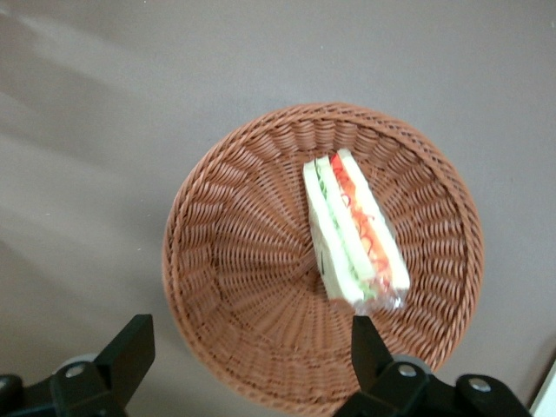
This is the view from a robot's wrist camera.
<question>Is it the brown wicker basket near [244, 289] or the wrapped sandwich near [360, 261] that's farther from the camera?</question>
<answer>the brown wicker basket</answer>
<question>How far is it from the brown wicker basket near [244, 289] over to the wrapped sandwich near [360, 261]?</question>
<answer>15.3 cm</answer>
